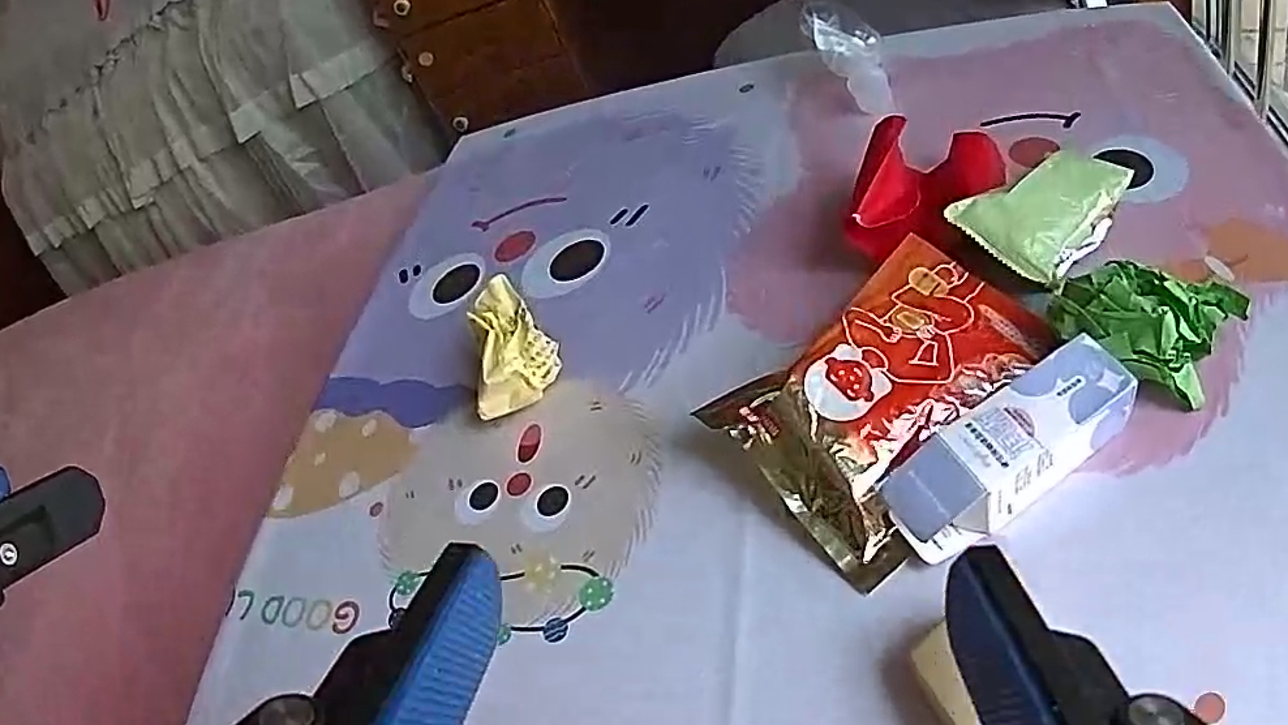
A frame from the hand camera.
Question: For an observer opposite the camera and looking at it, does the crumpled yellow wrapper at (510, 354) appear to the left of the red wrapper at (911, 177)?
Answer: No

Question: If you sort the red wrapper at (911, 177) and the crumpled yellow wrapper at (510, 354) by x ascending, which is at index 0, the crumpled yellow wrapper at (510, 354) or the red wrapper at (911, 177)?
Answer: The crumpled yellow wrapper

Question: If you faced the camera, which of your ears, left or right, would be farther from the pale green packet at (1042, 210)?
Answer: Right

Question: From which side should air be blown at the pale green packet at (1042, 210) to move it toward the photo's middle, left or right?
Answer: Right

